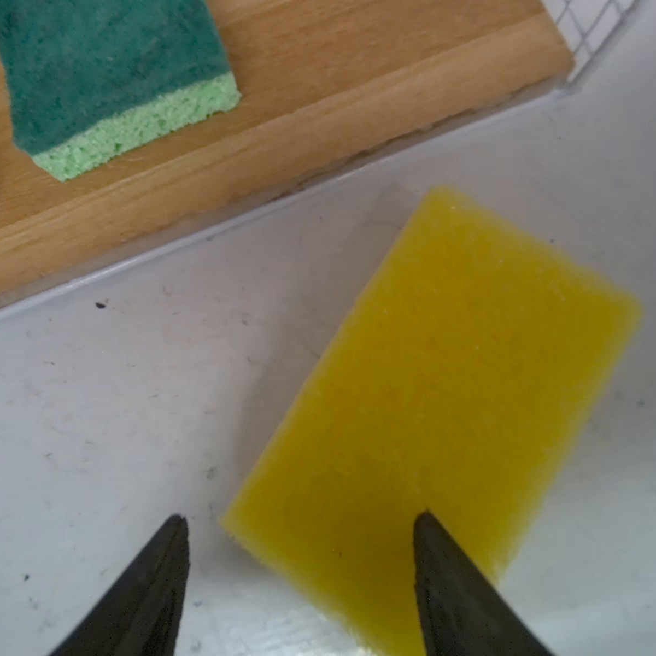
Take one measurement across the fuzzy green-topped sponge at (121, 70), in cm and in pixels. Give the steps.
Real size ≈ 7.0 cm
Opposite edges: (10, 94), (223, 48)
Apparent size = √((223 - 10)² + (94 - 48)²) = 218 px
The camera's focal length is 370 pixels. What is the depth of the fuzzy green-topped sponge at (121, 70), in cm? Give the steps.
Depth = focal length · real size / apparent size = 370 · 7.0 / 218 = 11.9 cm
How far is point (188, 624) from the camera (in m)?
0.118
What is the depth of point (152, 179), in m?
0.129
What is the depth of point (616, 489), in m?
0.113
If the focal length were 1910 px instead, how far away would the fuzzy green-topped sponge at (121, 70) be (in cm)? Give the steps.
Depth = focal length · real size / apparent size = 1910 · 7.0 / 218 = 61.3 cm
